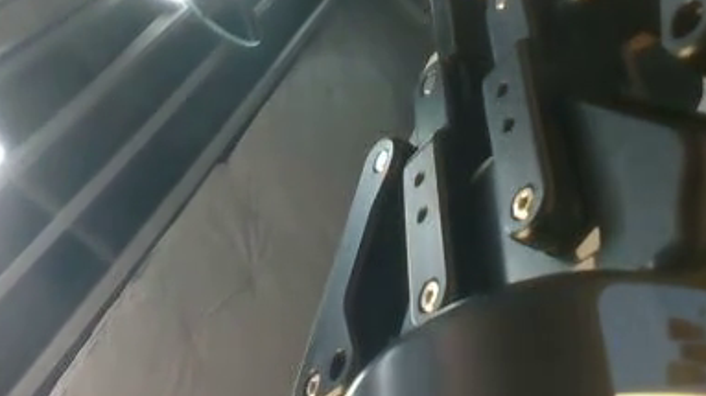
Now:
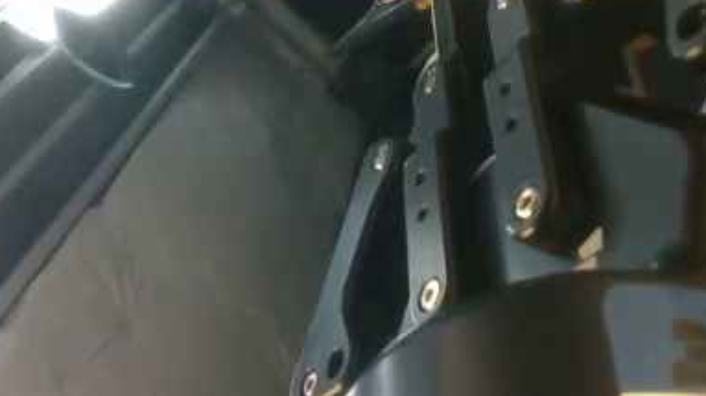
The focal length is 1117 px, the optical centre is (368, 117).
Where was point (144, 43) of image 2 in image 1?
[271, 1]
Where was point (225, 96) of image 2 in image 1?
[350, 54]
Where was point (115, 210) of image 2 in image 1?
[241, 167]
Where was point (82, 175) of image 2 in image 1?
[210, 132]
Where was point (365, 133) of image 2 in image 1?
hidden
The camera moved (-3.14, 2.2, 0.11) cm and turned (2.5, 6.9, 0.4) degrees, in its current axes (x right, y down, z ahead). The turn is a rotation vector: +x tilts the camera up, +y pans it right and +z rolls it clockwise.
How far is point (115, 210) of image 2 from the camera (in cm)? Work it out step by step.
In image 1: (241, 167)
Lens distortion: small
With the camera's turn undone = (241, 167) rotated by (-2.5, -6.9, -0.4) degrees = (102, 219)
Shift in x = 102 − 115 = -13 px
Pixels from centre = 102 − 368 = -266 px
Depth = (focal length × move right − pixels from centre × move ahead) ÷ shift = (1117 × (-3.14) − (-266) × 0.11) ÷ (-13) = (-3507.38 − (-29.26)) ÷ (-13) = -3478.12 ÷ (-13) = 267.5 cm
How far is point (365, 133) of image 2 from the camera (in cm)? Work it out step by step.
In image 1: hidden, so can't triangulate
Estimated depth ≈ 391.1 cm
